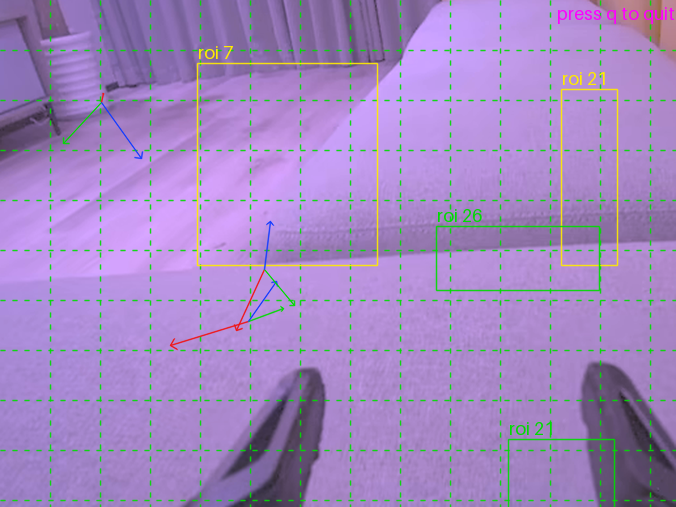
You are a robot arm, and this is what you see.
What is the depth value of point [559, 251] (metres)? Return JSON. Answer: {"value_m": 0.4}
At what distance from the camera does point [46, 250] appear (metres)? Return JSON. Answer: {"value_m": 1.8}
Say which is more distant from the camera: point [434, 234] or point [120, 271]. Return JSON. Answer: {"value": "point [120, 271]"}
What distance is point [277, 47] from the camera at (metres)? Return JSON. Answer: {"value_m": 3.9}
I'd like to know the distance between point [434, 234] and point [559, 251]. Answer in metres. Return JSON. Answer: {"value_m": 0.2}
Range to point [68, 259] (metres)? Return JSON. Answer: {"value_m": 1.7}
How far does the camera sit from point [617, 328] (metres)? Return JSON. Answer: {"value_m": 0.3}
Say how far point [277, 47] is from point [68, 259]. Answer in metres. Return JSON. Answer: {"value_m": 2.5}
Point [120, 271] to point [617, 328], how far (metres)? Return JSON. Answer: {"value_m": 1.4}
